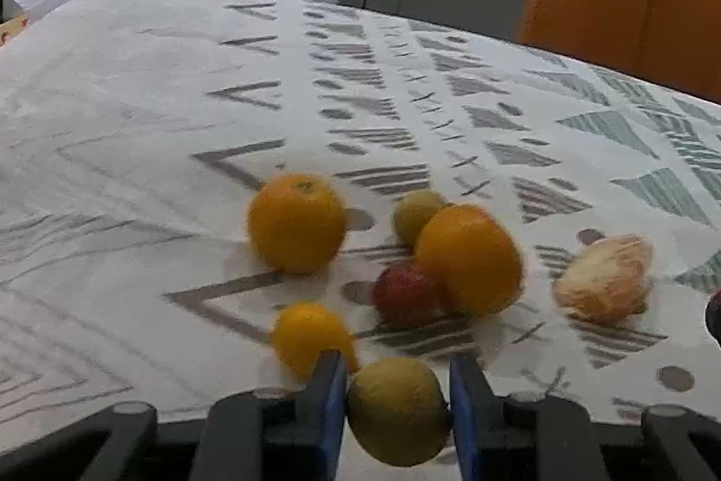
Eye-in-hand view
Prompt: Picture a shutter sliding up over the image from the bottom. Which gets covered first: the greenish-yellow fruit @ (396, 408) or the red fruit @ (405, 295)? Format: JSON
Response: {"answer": "the greenish-yellow fruit"}

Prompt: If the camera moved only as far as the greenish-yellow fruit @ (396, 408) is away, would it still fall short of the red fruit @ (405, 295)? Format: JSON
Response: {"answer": "yes"}

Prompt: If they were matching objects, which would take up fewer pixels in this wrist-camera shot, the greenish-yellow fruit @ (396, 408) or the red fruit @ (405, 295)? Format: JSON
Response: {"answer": "the red fruit"}

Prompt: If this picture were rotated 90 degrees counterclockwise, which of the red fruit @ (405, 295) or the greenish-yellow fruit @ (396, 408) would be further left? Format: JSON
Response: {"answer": "the red fruit"}

